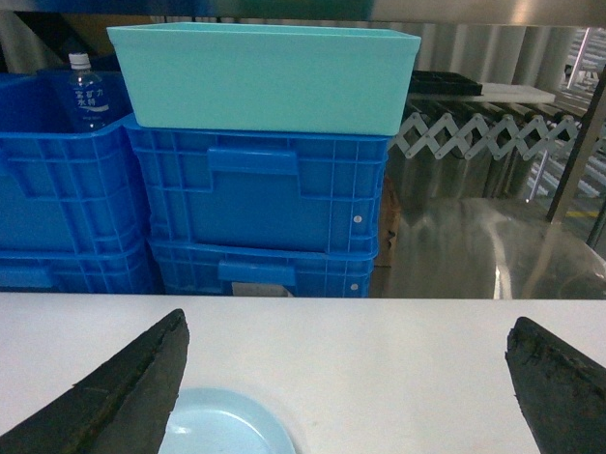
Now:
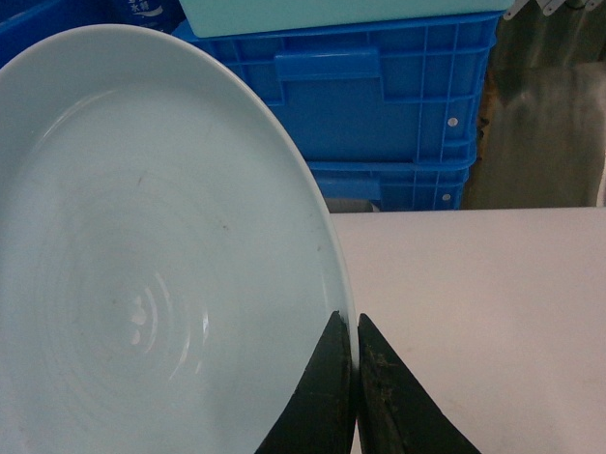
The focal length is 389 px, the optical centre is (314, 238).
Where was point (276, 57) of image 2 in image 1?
[209, 150]
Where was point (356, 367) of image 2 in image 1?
on the gripper
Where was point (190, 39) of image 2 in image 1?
[133, 127]
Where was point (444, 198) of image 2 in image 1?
[352, 287]
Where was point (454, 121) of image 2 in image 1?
[359, 218]
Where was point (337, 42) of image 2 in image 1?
[263, 144]
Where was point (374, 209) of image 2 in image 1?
[288, 294]
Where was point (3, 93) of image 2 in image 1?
out of view
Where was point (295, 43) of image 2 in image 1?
[227, 141]
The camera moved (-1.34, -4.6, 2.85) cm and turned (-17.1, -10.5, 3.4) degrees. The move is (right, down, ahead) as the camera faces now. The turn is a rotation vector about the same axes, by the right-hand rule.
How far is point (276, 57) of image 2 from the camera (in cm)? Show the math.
In image 1: (209, 150)
Lens distortion: small
Without the rotation = (209, 150) rotated by (17.1, 10.5, -3.4) degrees = (266, 26)
Disparity in y = 26 - 57 = -31 px
Pixels from centre = 26 - 238 = -212 px
Depth = (focal length * move down - pixels from centre * move ahead) / disparity = (389 * (-4.6) - (-212) * 2.85) / (-31) = (-1789.4 - (-604.2)) / (-31) = -1185.2 / (-31) = 38.2 cm
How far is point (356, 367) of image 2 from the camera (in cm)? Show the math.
In image 1: it moves with the camera, so can't triangulate
Depth by eye: about 8.6 cm
